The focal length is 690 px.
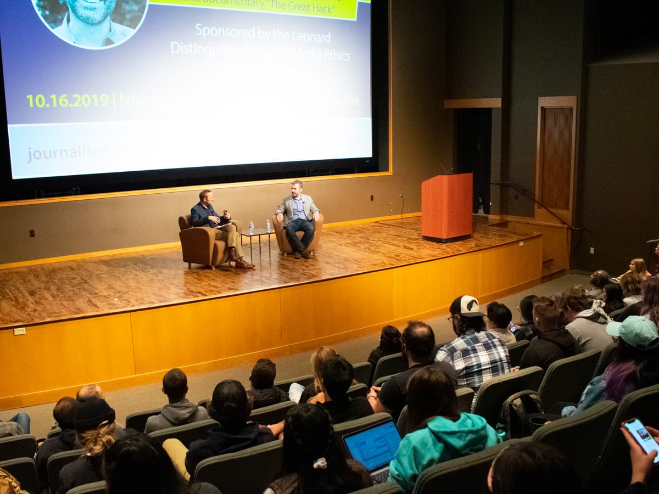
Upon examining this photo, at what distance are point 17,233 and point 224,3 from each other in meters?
3.92

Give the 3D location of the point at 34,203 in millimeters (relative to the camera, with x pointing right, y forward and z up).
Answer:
(-3523, 8188, 521)

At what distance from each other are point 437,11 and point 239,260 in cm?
606

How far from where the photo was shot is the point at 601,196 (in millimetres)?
9352

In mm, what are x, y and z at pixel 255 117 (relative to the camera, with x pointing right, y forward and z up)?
(-1020, 9406, 1781)

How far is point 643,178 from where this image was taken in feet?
28.9

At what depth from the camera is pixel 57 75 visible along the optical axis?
800cm

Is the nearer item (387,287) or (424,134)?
(387,287)

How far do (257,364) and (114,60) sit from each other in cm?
579

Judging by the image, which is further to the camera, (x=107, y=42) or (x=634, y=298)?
(x=107, y=42)

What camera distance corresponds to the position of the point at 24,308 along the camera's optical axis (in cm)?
608

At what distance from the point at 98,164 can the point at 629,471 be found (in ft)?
23.5

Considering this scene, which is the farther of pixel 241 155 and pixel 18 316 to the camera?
pixel 241 155

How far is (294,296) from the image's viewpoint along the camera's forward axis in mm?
6613

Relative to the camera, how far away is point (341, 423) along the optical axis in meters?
2.82

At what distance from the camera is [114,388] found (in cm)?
583

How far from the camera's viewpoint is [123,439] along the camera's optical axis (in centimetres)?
199

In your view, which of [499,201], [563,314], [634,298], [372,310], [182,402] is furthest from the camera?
[499,201]

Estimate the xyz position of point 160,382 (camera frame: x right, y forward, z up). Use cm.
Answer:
(-148, 600, -118)

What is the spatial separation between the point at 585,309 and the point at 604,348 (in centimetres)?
86

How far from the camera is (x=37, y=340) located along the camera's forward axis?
5.56 metres

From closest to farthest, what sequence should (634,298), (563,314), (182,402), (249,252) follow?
(182,402), (563,314), (634,298), (249,252)

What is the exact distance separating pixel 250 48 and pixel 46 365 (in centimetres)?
531
